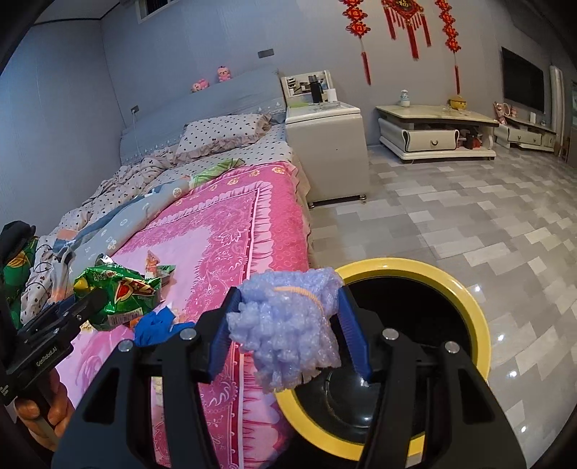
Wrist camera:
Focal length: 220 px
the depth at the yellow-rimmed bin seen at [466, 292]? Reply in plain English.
The yellow-rimmed bin seen at [466, 292] sits about 22.1 cm away.
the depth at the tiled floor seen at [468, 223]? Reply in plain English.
The tiled floor seen at [468, 223] sits about 101.7 cm away.
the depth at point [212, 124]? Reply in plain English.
Point [212, 124] sits about 163.5 cm away.
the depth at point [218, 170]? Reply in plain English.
Point [218, 170] sits about 97.8 cm away.
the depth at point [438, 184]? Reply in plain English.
Point [438, 184] sits about 140.0 cm away.
